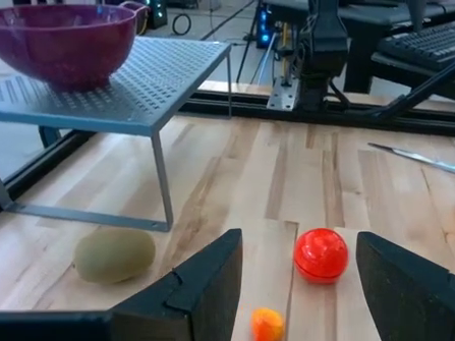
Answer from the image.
1. From the camera's view, which side of the brown kiwi, left or right, is nearer to the gripper?
Right
2. Using column numbers that increase to the right, is the column of the red ball the smaller number compared with the brown kiwi?
No
3. Pushing the red ball from its left side in the image, would it travel toward the middle or the edge of the photo?
The edge
